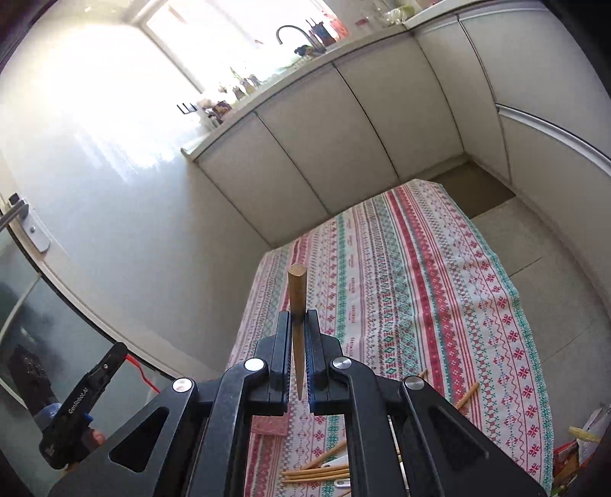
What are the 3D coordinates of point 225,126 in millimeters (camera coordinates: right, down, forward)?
(-330, -601, 912)

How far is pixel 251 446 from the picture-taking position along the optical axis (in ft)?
1.056

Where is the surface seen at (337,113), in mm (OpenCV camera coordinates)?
(167, -617, 854)

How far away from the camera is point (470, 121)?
64.1cm

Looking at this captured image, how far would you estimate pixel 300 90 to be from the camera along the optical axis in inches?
31.48

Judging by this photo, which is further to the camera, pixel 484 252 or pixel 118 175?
pixel 118 175

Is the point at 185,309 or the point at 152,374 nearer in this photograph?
the point at 152,374

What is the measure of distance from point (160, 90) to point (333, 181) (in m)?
1.162

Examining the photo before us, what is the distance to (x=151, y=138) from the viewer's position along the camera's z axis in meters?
0.806

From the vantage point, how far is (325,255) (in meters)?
0.598

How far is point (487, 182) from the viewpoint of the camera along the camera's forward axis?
0.774 metres

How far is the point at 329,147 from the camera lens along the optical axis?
0.960 metres

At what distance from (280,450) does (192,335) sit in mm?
523

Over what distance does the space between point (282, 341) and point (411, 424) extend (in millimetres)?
62

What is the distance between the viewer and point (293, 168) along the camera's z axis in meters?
1.045

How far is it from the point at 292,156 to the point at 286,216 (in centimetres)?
33.5

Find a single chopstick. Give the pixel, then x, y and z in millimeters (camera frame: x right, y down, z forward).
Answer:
(297,301), at (-1, 23, 122)

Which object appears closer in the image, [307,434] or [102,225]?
[307,434]
